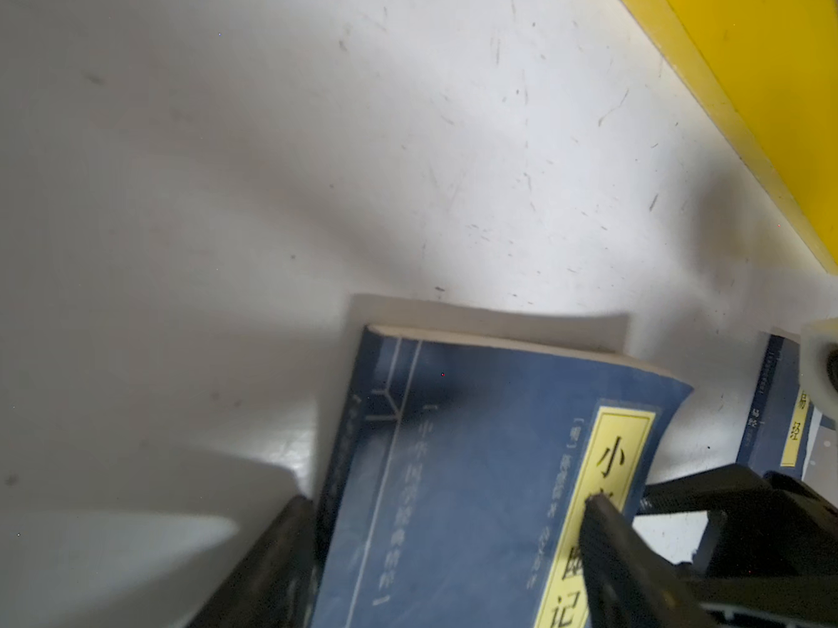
Would a rule saying the gripper must be to the left of the yellow label at [622, 426], in the camera's view, be satisfied?
yes

Along the camera's left-right direction, which way would the book at [485, 431] have to move to get farther from the yellow label at [622, 426]: left or right?
left

